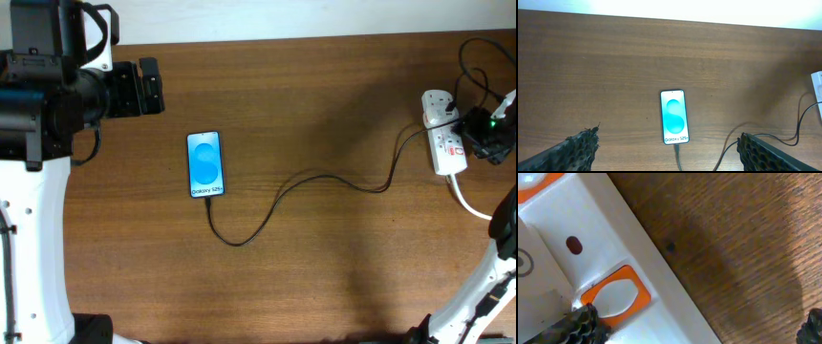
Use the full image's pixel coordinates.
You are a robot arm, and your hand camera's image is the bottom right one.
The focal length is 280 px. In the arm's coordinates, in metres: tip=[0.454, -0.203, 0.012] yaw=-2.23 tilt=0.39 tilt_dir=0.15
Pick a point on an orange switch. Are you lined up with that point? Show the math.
Orange switch: pixel (615, 296)
Spot straight below the gripper: (717, 297)
Error right in the picture: about -0.031 m
Error up in the picture: about 0.007 m
Picture right, in the arm's axes = (cos(yaw), sin(yaw)) = (cos(-2.23), sin(-2.23)) = (-0.612, -0.790)
Picture up, in the arm's axes = (-sin(yaw), cos(yaw)) = (0.790, -0.612)
Move = error right * picture right + error up * picture up = -0.031 * (-0.612, -0.790) + 0.007 * (0.790, -0.612) = (0.025, 0.020) m
Target = tip + move = (0.454, -0.203) + (0.025, 0.020) = (0.479, -0.183) m
Length of the move = sqrt(0.025^2 + 0.020^2) = 0.032 m
Lined up (within 0.02 m)? 0.032 >= 0.02, so no
